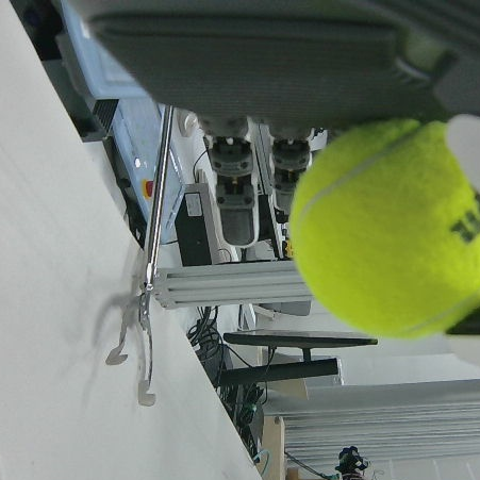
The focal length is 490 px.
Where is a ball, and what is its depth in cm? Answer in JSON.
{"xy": [399, 252], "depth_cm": 11.6}
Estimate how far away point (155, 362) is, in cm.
70.4
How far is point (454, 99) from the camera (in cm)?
8.3
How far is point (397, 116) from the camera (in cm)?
10.5
